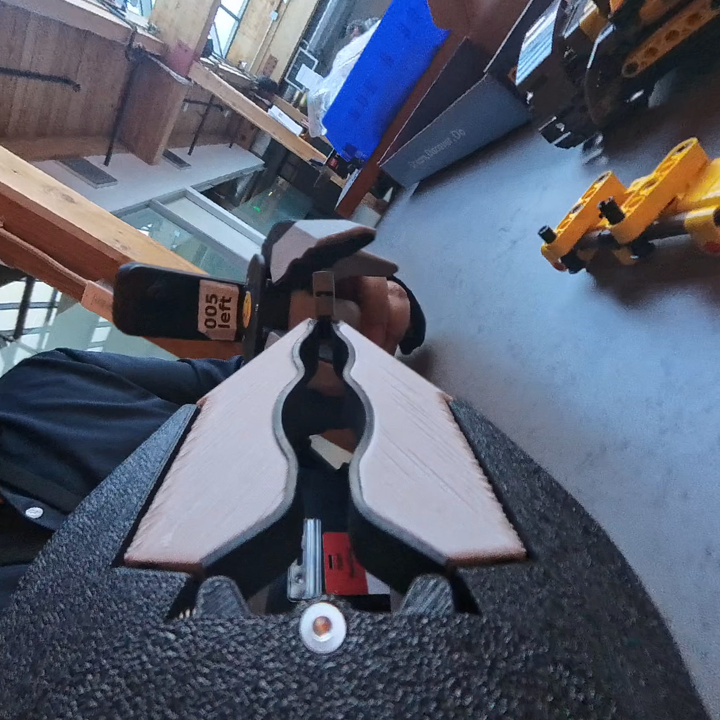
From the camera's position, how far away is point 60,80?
3.485 metres

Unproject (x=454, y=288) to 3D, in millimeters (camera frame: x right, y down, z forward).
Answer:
(69, -54, 320)

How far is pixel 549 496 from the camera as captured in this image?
0.253 feet

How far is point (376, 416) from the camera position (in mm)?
92

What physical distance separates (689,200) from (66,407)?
46.2cm

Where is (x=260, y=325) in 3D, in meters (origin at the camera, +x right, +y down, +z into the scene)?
(-0.064, -0.021, 0.248)

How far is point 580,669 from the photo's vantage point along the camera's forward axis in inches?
2.09

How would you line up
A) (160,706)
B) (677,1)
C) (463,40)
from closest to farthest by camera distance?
(160,706) → (677,1) → (463,40)

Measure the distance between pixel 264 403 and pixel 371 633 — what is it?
5.5cm

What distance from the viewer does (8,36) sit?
9.386 feet

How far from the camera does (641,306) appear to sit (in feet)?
0.540

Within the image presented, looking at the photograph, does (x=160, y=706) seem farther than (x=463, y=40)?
No

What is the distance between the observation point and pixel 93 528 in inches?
2.49

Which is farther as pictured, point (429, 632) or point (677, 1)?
point (677, 1)

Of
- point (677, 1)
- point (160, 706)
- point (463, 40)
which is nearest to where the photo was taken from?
point (160, 706)

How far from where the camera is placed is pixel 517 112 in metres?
0.361

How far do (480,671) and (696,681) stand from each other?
0.081m

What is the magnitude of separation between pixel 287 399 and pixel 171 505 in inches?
1.40

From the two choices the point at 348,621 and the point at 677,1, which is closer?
the point at 348,621

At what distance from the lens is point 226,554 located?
0.202 feet

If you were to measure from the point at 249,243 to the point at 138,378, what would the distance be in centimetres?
483.9

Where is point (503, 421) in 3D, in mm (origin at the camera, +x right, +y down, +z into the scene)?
(63, 29, 194)

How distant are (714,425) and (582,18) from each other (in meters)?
0.201
